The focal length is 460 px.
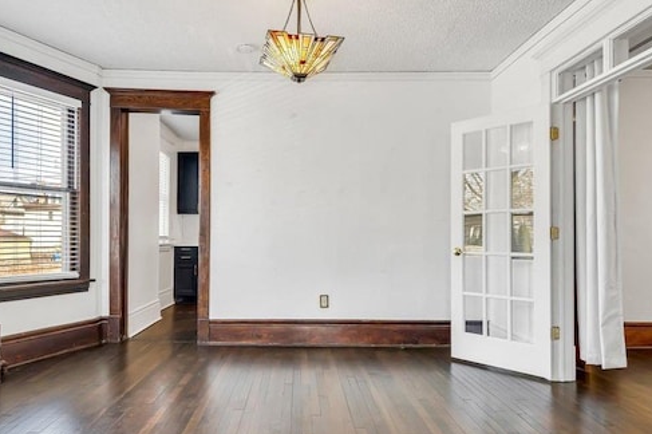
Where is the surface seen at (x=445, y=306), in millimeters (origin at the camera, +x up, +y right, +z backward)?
(-887, 1176, -4706)

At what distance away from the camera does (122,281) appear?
15.1ft

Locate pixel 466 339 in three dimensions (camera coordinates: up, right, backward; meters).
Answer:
(-1.06, 1.21, -4.10)

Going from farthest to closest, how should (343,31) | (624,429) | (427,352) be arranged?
(427,352) → (343,31) → (624,429)

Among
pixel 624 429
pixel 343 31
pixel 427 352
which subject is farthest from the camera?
pixel 427 352

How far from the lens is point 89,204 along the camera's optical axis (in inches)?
174

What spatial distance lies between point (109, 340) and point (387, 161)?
3.33 metres

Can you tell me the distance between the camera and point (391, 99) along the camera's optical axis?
15.6 feet

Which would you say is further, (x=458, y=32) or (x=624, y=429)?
(x=458, y=32)

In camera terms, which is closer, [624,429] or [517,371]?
[624,429]

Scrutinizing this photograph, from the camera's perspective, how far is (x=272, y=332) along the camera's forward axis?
15.1ft

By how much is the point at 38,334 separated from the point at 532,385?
405 centimetres

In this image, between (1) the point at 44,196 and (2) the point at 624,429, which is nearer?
(2) the point at 624,429

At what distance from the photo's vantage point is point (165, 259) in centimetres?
683

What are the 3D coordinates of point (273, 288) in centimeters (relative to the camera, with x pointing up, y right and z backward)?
(-72, -53, -464)

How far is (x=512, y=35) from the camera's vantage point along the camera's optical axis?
3.92m

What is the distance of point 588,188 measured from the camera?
3.67 m

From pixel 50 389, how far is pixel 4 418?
53 cm

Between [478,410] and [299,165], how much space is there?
2.73 m

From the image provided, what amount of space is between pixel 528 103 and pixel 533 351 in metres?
2.06

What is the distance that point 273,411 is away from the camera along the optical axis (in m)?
2.86

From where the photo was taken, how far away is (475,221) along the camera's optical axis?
4.13m

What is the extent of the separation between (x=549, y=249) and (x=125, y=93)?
4.11m
